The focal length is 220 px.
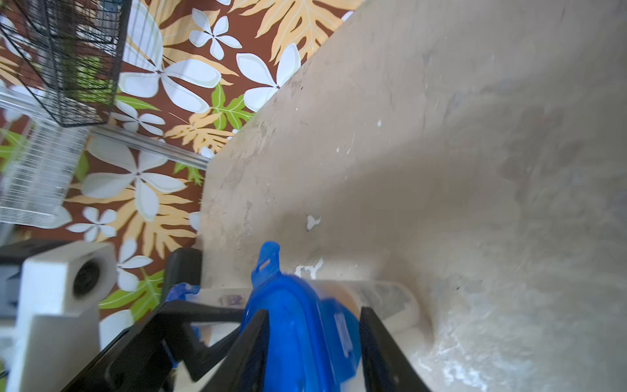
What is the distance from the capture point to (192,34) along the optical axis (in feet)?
1.45

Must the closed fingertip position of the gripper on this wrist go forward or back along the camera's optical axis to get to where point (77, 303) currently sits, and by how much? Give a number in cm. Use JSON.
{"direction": "forward", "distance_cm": 2.8}

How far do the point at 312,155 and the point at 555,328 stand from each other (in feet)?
1.05

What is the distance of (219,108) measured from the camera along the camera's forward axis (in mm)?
629

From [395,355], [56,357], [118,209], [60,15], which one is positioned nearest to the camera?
[395,355]

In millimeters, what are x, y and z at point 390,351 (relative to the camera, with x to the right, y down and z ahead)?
(25, 46, 69)

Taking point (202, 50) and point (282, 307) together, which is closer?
point (282, 307)

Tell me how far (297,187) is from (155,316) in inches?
10.12

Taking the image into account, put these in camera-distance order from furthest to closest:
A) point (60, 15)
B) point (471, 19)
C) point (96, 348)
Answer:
point (60, 15) → point (471, 19) → point (96, 348)

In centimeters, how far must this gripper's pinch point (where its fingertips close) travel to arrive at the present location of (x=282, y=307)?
4.0

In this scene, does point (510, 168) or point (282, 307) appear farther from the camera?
point (510, 168)

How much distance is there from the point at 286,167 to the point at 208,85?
0.32 meters

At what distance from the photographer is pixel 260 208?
1.536 ft

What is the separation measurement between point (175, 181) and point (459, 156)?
0.86m

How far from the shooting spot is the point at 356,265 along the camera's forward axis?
27.0 centimetres

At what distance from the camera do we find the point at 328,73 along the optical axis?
397mm

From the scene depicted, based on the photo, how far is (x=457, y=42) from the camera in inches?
9.39

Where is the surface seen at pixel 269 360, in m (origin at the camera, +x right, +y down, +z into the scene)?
(-0.024, 0.089, 0.127)

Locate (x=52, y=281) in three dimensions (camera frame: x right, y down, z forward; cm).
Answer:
(-13.1, 4.1, 11.1)

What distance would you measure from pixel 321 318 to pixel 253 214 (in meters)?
0.40

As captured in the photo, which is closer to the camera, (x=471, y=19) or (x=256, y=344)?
(x=256, y=344)

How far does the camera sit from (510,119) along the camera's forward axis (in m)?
0.19

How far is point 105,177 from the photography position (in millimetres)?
665

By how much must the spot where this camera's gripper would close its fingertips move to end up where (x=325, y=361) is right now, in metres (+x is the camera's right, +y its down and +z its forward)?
(0.006, 0.022, 0.008)

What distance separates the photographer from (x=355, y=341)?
11.4 cm

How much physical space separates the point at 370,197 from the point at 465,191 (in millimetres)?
101

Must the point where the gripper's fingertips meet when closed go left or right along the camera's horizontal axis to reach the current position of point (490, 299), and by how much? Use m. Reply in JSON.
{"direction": "right", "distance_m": 0.141}
